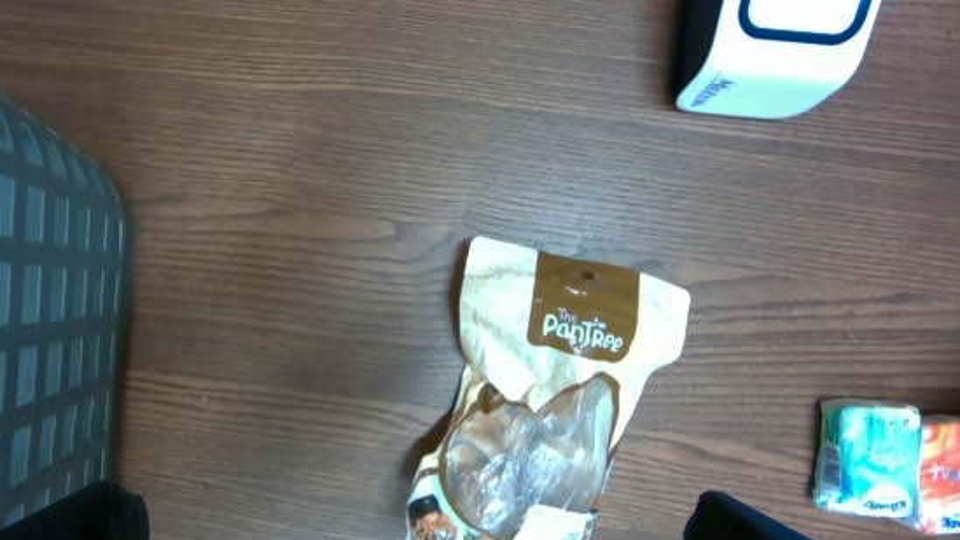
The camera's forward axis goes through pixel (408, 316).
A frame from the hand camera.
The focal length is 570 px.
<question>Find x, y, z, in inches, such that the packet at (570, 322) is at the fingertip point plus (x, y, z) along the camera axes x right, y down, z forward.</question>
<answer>(4.0, -1.2, 10.1)</answer>
